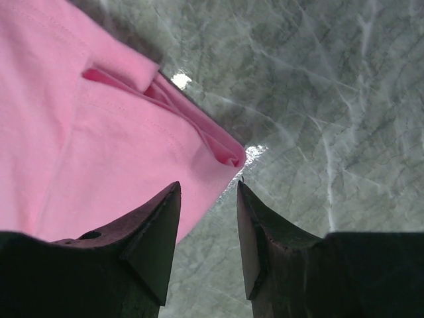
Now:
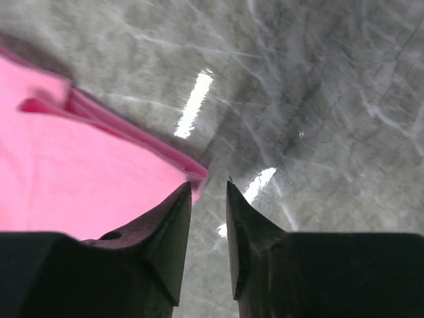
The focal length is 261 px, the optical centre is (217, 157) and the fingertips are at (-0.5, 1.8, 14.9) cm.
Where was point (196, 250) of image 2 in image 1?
[233, 244]
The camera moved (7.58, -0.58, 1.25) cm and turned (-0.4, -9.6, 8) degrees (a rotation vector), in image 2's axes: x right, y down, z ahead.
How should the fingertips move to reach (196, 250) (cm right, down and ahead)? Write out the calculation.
In image 1: (233, 244)
Lens distortion: small
Without the rotation = (233, 244) rotated by (0.4, 9.6, -8) degrees = (290, 238)
Disparity in x = 290 − 196 = 94 px
Pixels from centre = 290 − 217 = 73 px
Depth = (focal length × move right − pixels from centre × move ahead) / disparity = (261 × 7.58 − 73 × 1.25) / 94 = (1978.38 − 91.25) / 94 = 1887.13 / 94 = 20.1 cm
Right of the camera = (x − centre x) × depth / focal length = (196 − 217) × 20.1 / 261 = -1.6 cm
Down from the camera = (y − centre y) × depth / focal length = (250 − 157) × 20.1 / 261 = 7.2 cm
From the fingertips = (right, down, depth) − fingertips = (-1.6, 7.2, 20.1) − (-0.5, 1.8, 14.9) = (-1.1, 5.4, 5.2) cm
If I closed now, would that point be between the fingertips? no
